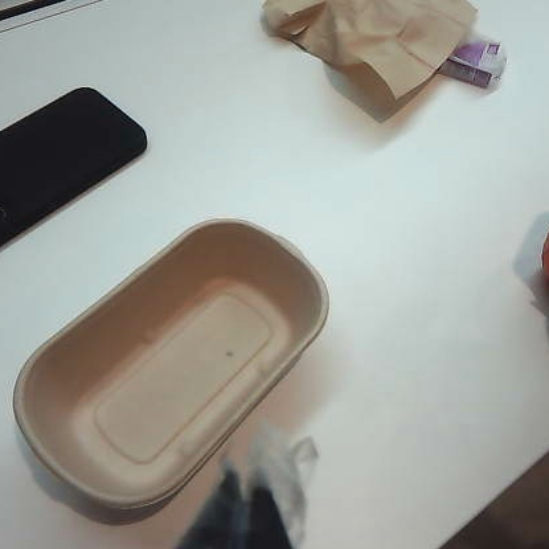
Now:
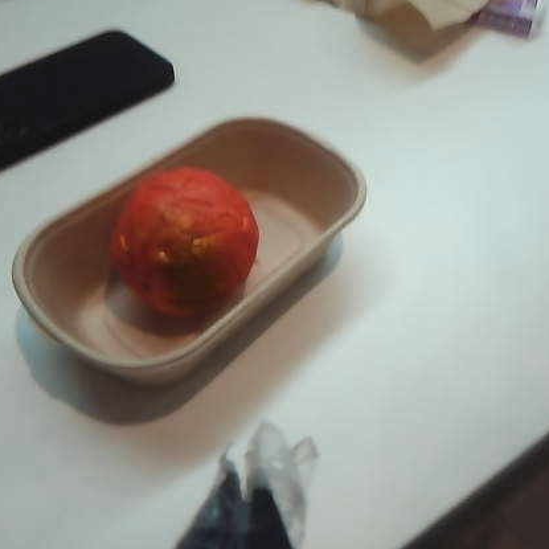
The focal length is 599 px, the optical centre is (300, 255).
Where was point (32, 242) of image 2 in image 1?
[28, 374]
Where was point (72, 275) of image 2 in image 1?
[64, 387]
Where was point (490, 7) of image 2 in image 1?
[452, 57]
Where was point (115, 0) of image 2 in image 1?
[83, 42]
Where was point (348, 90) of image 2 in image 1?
[314, 155]
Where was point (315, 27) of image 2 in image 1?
[283, 76]
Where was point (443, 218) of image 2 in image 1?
[398, 303]
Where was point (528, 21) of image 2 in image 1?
[488, 74]
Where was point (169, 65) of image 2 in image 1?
[142, 130]
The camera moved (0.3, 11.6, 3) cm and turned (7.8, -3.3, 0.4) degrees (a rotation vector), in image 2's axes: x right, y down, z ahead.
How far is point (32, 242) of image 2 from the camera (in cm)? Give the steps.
Match in image 1: (28, 374)
Lens distortion: small
Corrected for the turn = (28, 374) rotated by (-7.8, 3.3, -0.4) degrees = (61, 459)
Parallax in y = 459 - 242 = 217 px
Pixels from centre = 459 - 255 = 204 px
Depth = (focal length * move down - pixels from centre * move ahead) / parallax = (599 * 11.6 - 204 * 3) / 217 = (6948.4 - 612) / 217 = 6336.4 / 217 = 29.2 cm
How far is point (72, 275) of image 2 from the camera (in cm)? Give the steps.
Match in image 1: (64, 387)
Lens distortion: small
Corrected for the turn = (64, 387) rotated by (-7.8, 3.3, -0.4) degrees = (96, 473)
Parallax in y = 473 - 275 = 198 px
Pixels from centre = 473 - 255 = 218 px
Depth = (focal length * move down - pixels from centre * move ahead) / parallax = (599 * 11.6 - 218 * 3) / 198 = (6948.4 - 654) / 198 = 6294.4 / 198 = 31.8 cm
